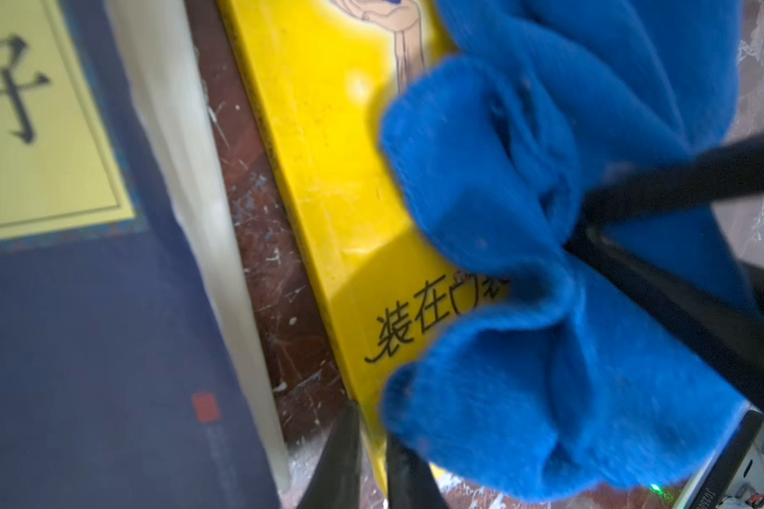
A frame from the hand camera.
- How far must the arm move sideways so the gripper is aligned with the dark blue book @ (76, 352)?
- 7.0 centimetres to the left.
